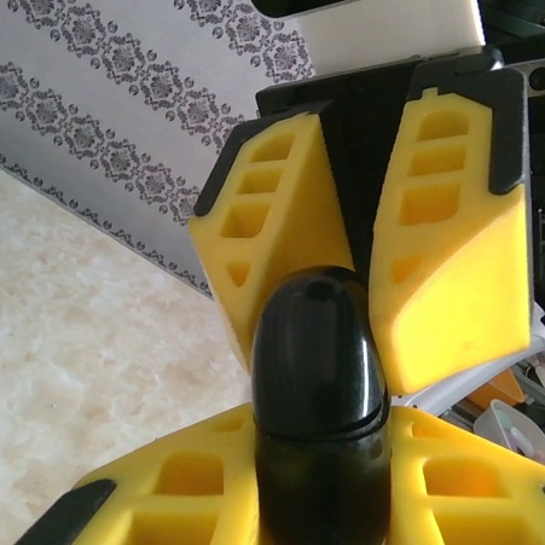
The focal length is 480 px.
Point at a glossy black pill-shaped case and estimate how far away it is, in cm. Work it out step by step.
Location: (317, 377)
Opposite edges: (254, 405), (389, 405)
Span in pixels = 389 - 254 = 135 px
Actual span ~ 2.0 cm
Distance = focal length * actual span / span in pixels = 480 * 2.0 / 135 = 7.1 cm
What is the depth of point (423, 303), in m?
0.075
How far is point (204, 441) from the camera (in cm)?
7.2
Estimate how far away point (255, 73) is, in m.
0.645
